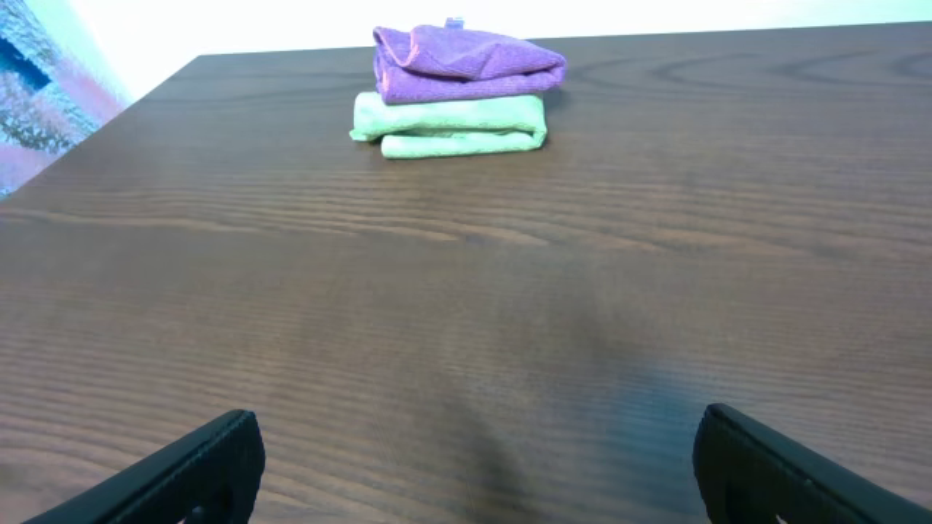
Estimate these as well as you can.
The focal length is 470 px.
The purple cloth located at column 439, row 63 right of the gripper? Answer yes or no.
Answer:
no
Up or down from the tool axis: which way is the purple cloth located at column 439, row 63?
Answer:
For pointing at the purple cloth located at column 439, row 63, the required vertical shift in the tool frame is up.
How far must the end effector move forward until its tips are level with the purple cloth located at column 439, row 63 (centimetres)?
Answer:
Along the tool axis, the purple cloth located at column 439, row 63 sits beyond the tool tip by 32.6 cm.
